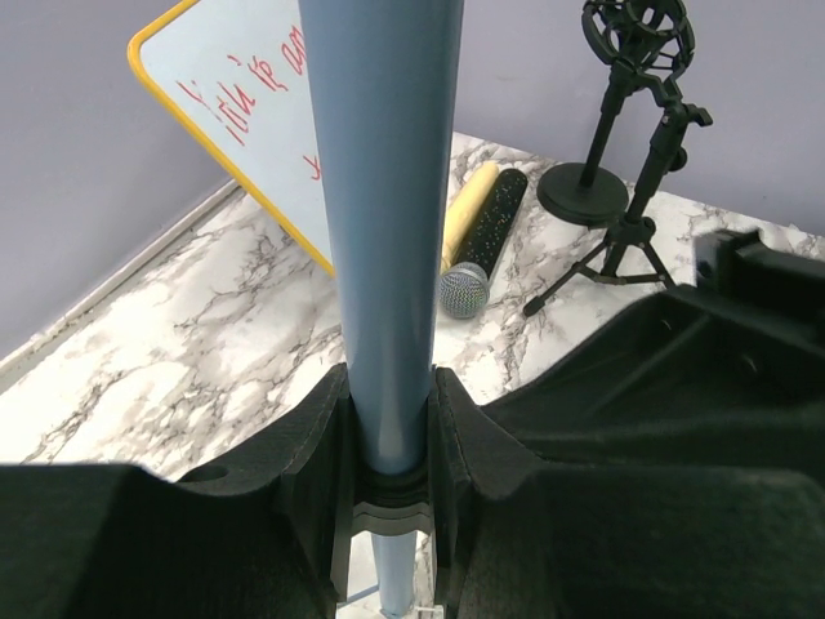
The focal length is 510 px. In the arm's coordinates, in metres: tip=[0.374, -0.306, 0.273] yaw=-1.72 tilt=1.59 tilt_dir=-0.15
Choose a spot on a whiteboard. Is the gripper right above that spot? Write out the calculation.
Whiteboard: at (222, 61)
Where the gripper would land: (395, 593)
Error right in the image: about -0.147 m
Error up in the image: about 0.329 m
Image right, in the arm's axes = (cos(yaw), sin(yaw)) = (cos(-1.72), sin(-1.72)) = (-0.149, -0.989)
Image up, in the arm's axes = (-sin(yaw), cos(yaw)) = (0.989, -0.149)
Move = error right * image right + error up * image up = -0.147 * (-0.149, -0.989) + 0.329 * (0.989, -0.149) = (0.347, 0.096) m
Target = tip + move = (0.374, -0.306) + (0.347, 0.096) = (0.721, -0.210) m
Length of the move = sqrt(0.347^2 + 0.096^2) = 0.360 m
Lined up (within 0.02 m)? 0.360 >= 0.02, so no
